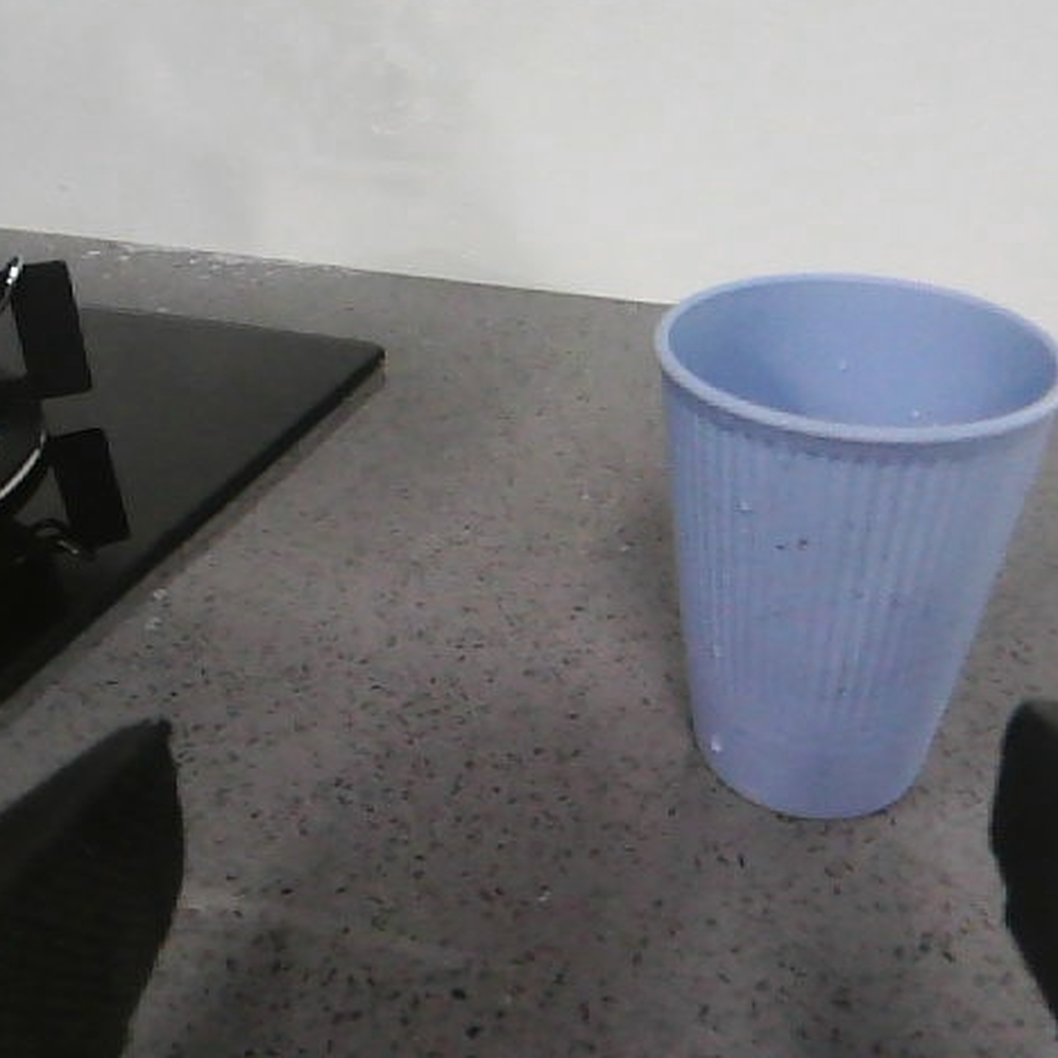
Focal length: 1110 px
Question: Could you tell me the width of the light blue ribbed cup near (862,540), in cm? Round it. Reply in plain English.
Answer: To fit around the light blue ribbed cup near (862,540), the fingers should spread 7 cm.

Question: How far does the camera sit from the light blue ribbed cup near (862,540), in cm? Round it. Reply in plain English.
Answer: Measured from the camera, the light blue ribbed cup near (862,540) is 20 cm away.

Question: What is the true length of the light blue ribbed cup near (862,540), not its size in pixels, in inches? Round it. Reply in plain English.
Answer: Along its longest axis, the light blue ribbed cup near (862,540) measures 5 in.

